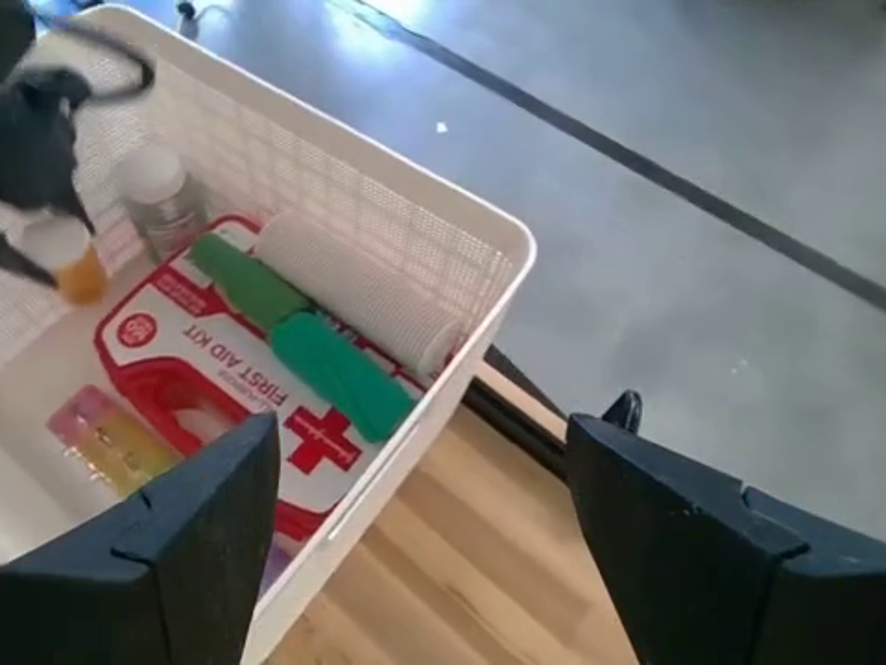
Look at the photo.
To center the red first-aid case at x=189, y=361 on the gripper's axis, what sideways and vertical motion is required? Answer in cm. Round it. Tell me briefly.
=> It's 15 cm left and 12 cm down.
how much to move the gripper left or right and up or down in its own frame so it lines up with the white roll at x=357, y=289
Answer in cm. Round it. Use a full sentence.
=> It's 3 cm left and 7 cm down in the gripper's frame.
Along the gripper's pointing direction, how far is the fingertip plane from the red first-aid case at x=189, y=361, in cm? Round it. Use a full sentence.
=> Depth-wise, along the approach, the red first-aid case at x=189, y=361 lies in front of the fingers by 31 cm.
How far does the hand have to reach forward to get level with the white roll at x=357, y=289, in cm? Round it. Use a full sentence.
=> Only counting the approach direction, the white roll at x=357, y=289 is forward of the fingertip plane by 31 cm.
